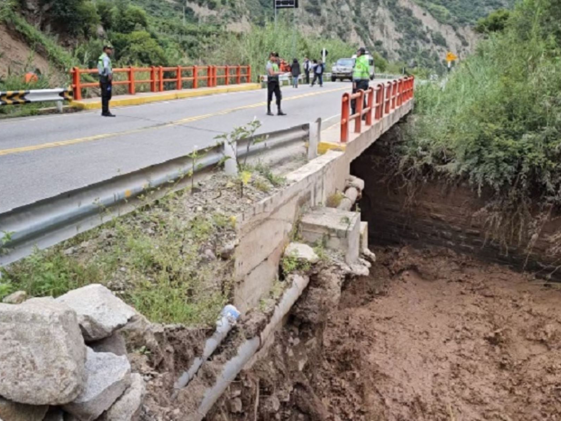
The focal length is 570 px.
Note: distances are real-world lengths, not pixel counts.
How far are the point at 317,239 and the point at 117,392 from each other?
17.7ft

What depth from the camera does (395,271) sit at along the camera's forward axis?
15035mm

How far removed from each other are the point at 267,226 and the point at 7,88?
39.5 feet

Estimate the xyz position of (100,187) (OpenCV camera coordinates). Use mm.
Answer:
(-1576, -205, 5000)

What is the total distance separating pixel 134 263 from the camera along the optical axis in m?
5.07

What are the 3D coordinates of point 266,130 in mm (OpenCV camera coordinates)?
(-306, -1803, 12803)

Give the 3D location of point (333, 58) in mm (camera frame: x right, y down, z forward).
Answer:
(4036, -11540, 43071)

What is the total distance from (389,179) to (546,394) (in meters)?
7.58

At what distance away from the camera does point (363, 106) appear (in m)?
11.7

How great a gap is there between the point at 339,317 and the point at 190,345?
22.8ft

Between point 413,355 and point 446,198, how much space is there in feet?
18.8

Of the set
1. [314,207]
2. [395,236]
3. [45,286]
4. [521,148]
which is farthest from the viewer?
[395,236]

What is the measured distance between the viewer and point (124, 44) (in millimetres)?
30876

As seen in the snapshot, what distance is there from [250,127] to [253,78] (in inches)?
691

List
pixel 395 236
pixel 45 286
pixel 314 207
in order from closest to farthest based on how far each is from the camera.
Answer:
1. pixel 45 286
2. pixel 314 207
3. pixel 395 236

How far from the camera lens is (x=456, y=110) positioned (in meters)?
16.3

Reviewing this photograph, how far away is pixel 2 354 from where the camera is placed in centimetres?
271

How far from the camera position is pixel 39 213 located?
14.1 feet

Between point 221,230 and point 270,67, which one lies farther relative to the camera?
point 270,67

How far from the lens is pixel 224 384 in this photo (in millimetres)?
5238

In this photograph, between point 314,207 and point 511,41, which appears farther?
point 511,41

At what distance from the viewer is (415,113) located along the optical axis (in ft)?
59.8

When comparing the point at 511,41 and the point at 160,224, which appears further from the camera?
the point at 511,41
